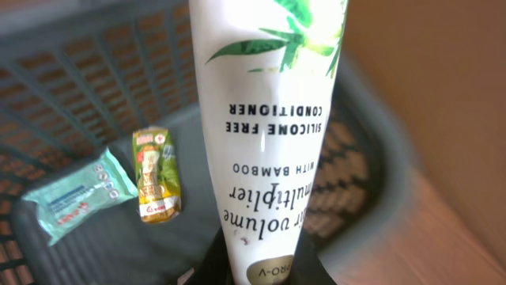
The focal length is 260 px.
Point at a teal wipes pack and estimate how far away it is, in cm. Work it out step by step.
Location: (97, 187)
Endpoints: (69, 174), (92, 215)
Apparent size = sqrt((92 - 69)^2 + (215 - 174)^2) = 47 px
Actual size ≈ 6.7 cm
Distance from the camera = focal length * actual size / apparent size = 260 * 6.7 / 47 = 37.1 cm
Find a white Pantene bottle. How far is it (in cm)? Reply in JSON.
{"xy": [267, 40], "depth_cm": 5.7}
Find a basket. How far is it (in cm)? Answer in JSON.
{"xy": [97, 71], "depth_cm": 27.6}
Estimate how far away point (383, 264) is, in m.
0.478
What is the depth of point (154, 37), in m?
0.282
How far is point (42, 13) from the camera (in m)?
0.203
